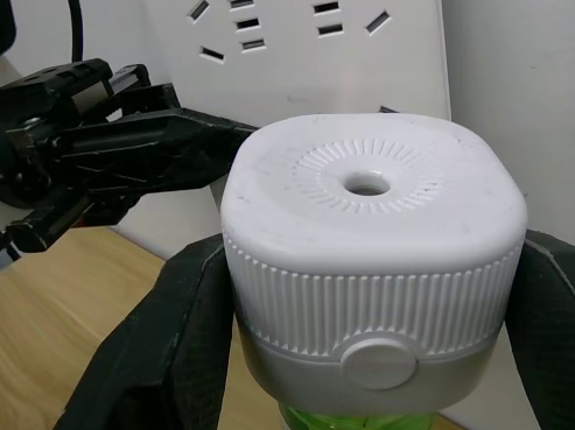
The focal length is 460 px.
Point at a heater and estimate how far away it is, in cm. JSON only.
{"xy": [374, 228], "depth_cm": 7.4}
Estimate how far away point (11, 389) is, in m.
0.398
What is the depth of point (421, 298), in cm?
7.3
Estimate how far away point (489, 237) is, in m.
0.073
